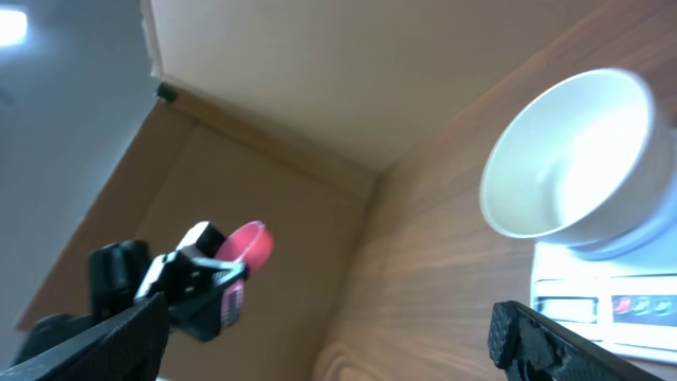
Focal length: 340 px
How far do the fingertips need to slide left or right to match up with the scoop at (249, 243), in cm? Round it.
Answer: 11 centimeters to the left
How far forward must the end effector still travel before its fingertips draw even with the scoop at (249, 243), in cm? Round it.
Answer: 29 centimeters
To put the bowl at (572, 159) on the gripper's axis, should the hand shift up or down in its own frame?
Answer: down
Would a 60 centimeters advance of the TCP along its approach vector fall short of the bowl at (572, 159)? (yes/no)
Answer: no
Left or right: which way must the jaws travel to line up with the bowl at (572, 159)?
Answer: right
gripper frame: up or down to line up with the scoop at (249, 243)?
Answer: down
